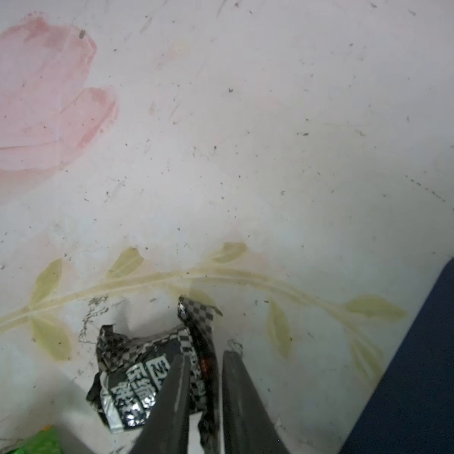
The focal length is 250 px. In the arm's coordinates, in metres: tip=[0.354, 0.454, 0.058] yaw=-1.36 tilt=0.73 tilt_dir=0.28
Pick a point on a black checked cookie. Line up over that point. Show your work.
Black checked cookie: pixel (134, 385)
Spot straight below the gripper: (209, 349)
Error right in the image: about -0.031 m
Error up in the image: about -0.011 m
Image right, in the arm's axes = (cos(yaw), sin(yaw)) = (cos(-1.36), sin(-1.36)) = (0.209, -0.978)
Image up, in the arm's axes = (-sin(yaw), cos(yaw)) = (0.978, 0.209)
Move = error right * image right + error up * image up = -0.031 * (0.209, -0.978) + (-0.011) * (0.978, 0.209) = (-0.017, 0.028) m
Target = tip + move = (0.354, 0.454) + (-0.017, 0.028) = (0.337, 0.482) m
Length of the move = sqrt((-0.017)^2 + 0.028^2) = 0.033 m
Lined up to begin with (within 0.02 m)? 0.033 >= 0.02, so no
